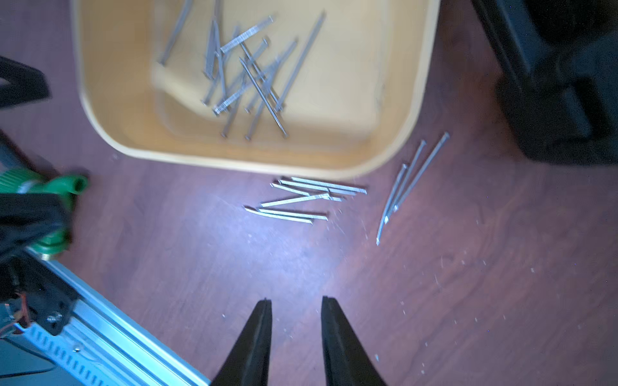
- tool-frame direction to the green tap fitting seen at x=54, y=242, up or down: down
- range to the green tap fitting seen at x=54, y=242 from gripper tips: 334 millimetres
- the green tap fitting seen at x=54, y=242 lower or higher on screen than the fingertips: higher
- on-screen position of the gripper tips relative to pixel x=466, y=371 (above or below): above
